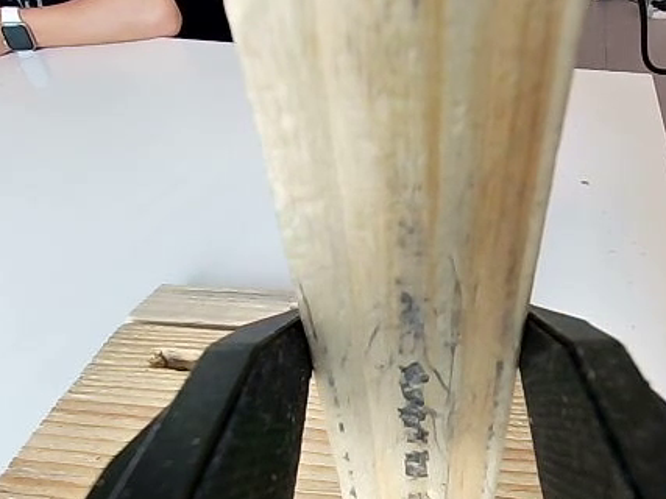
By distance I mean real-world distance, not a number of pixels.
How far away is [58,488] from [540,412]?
220 millimetres

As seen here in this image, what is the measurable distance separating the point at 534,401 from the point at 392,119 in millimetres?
57

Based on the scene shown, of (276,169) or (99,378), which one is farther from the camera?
(99,378)

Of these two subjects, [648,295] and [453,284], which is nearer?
[453,284]

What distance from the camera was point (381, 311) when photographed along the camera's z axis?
0.08 metres

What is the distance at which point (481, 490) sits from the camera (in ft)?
0.35

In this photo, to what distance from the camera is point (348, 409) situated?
9.4 centimetres

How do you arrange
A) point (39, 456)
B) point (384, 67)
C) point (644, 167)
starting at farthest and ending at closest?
point (644, 167), point (39, 456), point (384, 67)

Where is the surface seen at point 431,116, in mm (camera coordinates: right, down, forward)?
(13, -17, 60)

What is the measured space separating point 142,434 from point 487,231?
0.05 meters

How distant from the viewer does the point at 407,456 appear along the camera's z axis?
9.7 centimetres

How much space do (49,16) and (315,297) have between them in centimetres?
88.7

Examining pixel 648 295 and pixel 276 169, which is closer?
pixel 276 169

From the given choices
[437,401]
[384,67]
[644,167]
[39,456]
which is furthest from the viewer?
[644,167]

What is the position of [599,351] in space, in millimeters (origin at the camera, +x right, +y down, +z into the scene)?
(40, 15, 65)

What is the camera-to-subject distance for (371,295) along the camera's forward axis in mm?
76

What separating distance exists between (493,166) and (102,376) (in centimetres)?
25.5

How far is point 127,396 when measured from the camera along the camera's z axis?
250mm

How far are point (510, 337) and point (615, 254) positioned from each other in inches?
12.24

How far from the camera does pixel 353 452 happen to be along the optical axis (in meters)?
0.10

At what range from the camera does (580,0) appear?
5.4 centimetres

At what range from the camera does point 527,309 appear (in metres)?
0.08

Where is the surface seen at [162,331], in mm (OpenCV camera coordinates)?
(-96, 47, 283)
